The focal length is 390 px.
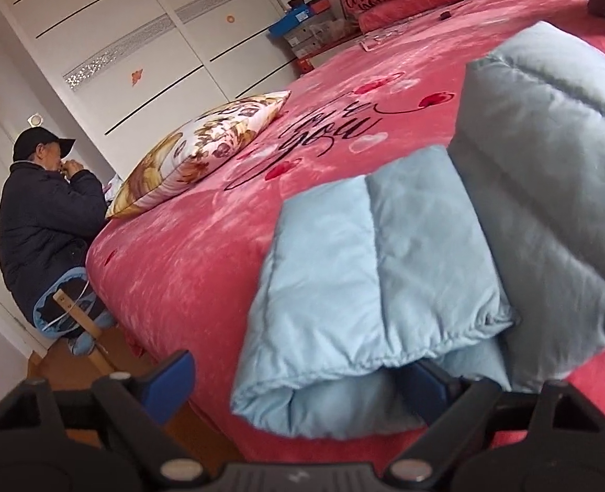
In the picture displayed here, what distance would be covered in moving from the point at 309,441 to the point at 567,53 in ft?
0.708

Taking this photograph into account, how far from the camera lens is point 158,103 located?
197.0cm

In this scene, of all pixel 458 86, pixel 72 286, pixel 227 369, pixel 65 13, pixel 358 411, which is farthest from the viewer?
pixel 65 13

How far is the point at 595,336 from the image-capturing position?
89mm

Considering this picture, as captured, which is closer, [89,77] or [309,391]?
[309,391]

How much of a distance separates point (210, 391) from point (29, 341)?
8.316 feet

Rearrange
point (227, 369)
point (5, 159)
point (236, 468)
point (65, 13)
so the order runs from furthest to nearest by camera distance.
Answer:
point (5, 159), point (65, 13), point (227, 369), point (236, 468)

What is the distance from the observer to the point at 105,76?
177.9cm

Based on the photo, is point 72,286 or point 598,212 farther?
point 72,286

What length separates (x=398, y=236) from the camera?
163mm

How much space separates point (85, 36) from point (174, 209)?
1790mm

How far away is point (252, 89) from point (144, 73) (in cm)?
68.5

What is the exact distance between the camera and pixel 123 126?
1877 mm

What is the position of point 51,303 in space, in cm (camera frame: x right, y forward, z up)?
(-75.3, 99.3, -16.4)

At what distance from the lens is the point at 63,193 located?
1068mm

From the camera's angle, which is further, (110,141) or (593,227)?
(110,141)

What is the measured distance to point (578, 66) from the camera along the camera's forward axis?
12.8cm

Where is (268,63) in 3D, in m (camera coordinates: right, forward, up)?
(-0.215, 2.340, 1.181)

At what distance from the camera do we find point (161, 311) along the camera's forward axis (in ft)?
1.175

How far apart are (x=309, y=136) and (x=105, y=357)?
42.84 inches

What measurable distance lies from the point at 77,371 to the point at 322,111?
166.2cm

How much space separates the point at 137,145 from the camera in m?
1.931

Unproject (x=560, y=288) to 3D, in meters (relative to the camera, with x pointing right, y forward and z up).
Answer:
(0.082, 0.105, -0.012)
